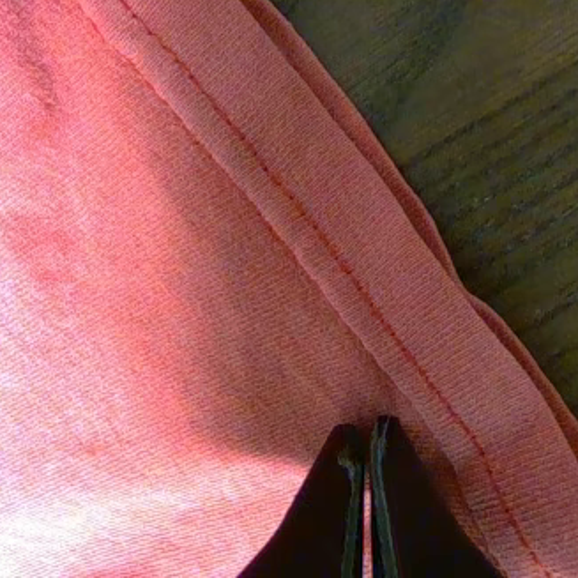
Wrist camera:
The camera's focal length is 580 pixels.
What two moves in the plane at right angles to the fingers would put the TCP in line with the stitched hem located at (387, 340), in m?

right by 0.004 and up by 0.024

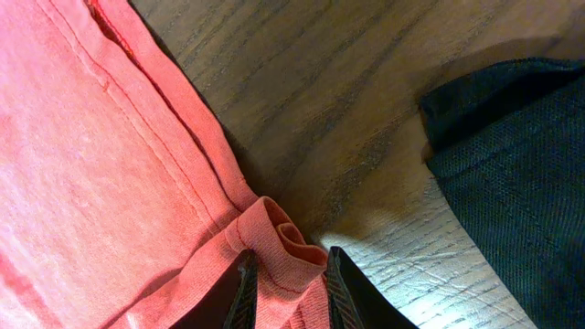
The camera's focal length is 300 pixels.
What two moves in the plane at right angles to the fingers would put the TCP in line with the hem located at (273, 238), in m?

left by 0.005 and up by 0.006

